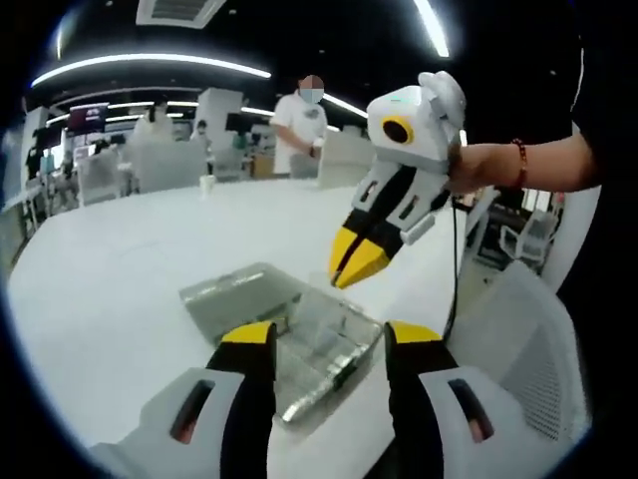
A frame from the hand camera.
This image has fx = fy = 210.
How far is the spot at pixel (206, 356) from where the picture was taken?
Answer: 19.1 centimetres.
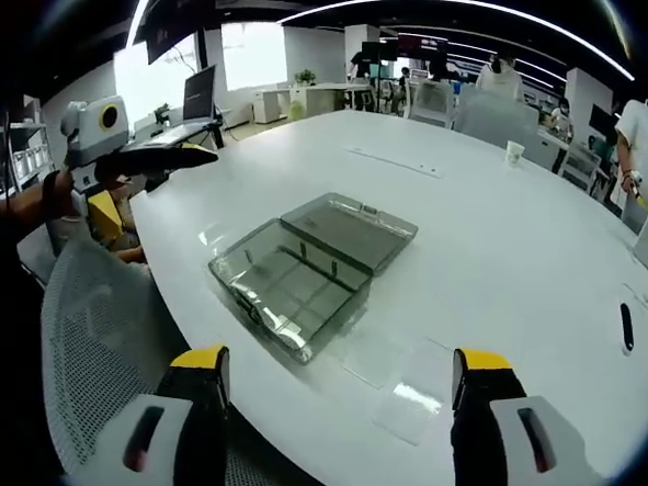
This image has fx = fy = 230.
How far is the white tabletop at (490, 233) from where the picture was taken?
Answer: 33.6 centimetres.
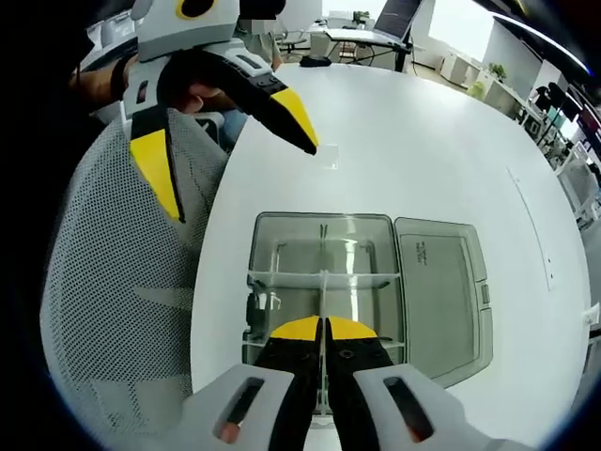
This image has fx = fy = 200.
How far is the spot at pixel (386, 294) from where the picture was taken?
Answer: 16.4 centimetres.
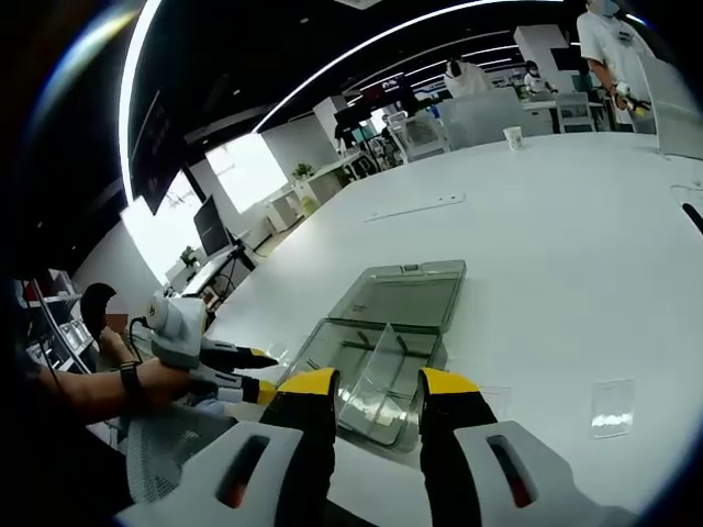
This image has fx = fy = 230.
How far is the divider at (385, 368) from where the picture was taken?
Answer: 22.3 centimetres.
